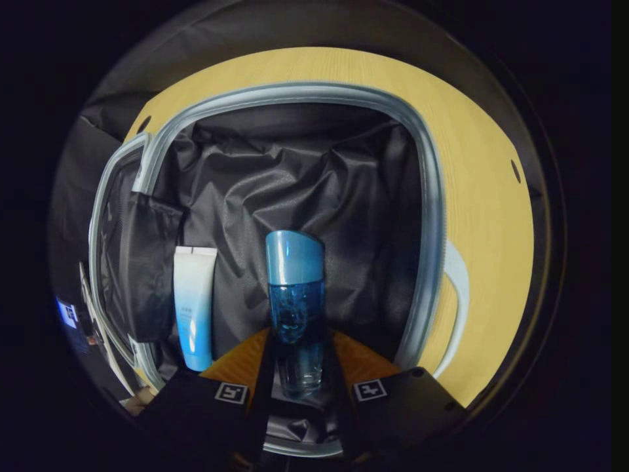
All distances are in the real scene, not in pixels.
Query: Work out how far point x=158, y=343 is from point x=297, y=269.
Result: 8.3 inches
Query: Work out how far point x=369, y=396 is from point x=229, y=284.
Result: 6.0 inches
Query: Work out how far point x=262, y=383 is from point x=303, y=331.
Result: 2.0 inches
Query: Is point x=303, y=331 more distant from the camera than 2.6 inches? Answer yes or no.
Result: yes
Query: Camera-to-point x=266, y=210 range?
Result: 6.6 inches
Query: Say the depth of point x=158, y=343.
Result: 6.8 inches
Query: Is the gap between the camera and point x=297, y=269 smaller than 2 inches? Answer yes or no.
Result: no
